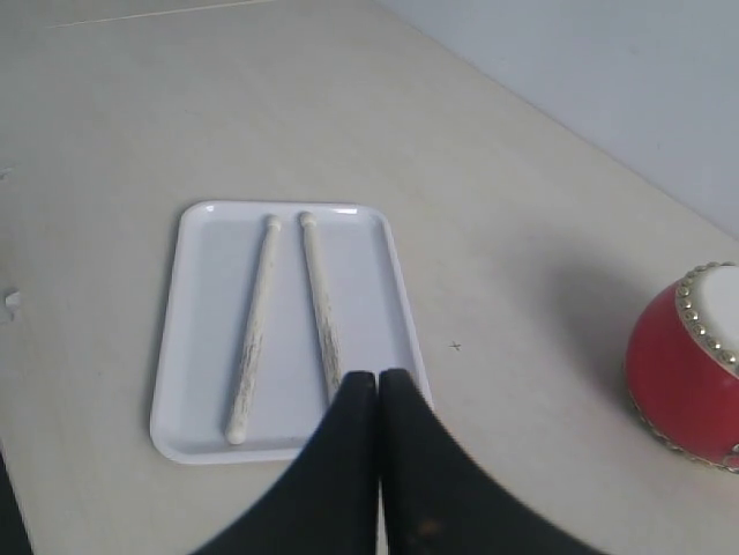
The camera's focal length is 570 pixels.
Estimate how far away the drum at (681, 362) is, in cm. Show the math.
Actual size ~ 12.5 cm
Edges: (681, 278), (681, 452)
Size in pixels = 452 - 278 = 174 px
Depth = focal length * actual size / size in pixels = 570 * 12.5 / 174 = 40.9 cm
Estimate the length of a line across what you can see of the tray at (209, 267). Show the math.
Actual size ~ 19.6 cm
Edges: (162, 333), (415, 333)
Size in pixels = 415 - 162 = 253 px
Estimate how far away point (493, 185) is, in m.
0.643
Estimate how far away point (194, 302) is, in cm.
46.2
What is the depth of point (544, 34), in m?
0.734
